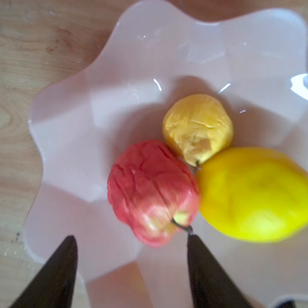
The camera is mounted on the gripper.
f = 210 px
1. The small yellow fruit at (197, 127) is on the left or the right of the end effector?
Right
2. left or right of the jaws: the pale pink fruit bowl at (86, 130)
Left
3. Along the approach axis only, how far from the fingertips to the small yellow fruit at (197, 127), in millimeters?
78 millimeters
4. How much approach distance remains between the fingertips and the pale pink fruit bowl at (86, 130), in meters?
0.098 meters
